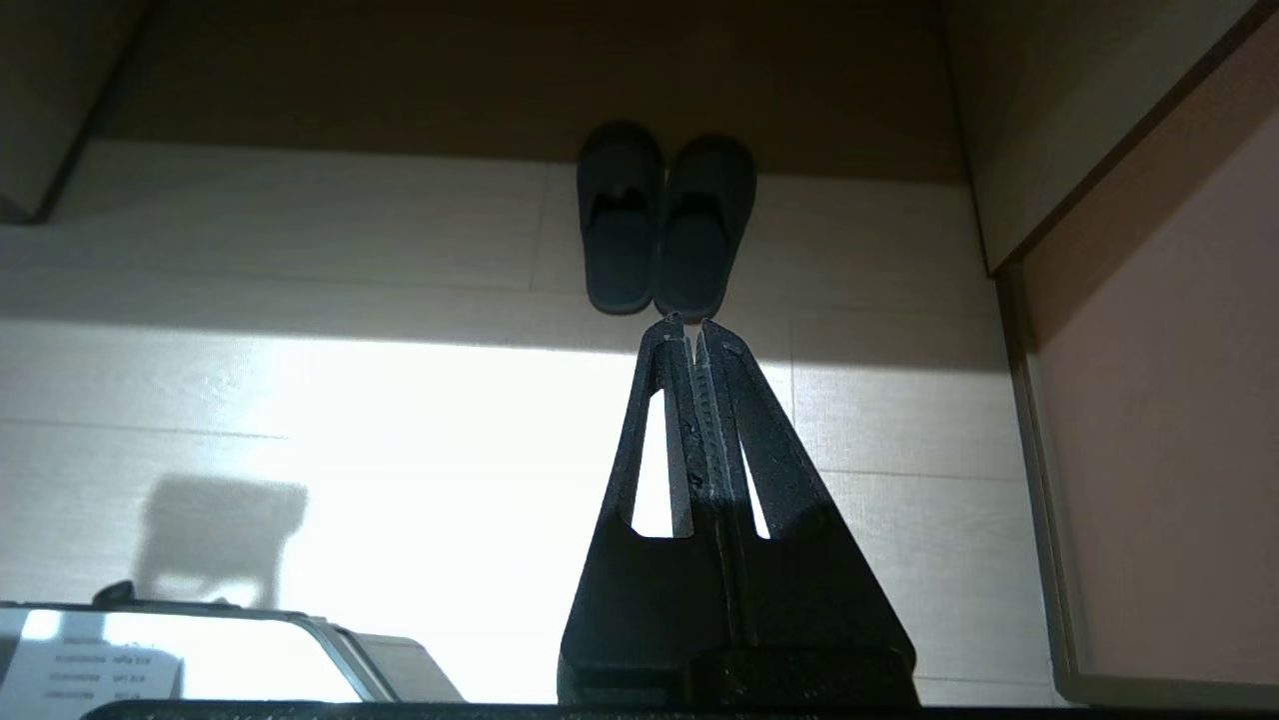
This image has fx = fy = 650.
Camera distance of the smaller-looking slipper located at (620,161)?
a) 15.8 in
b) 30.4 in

b

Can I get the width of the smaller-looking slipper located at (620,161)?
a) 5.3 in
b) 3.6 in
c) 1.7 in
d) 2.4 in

b

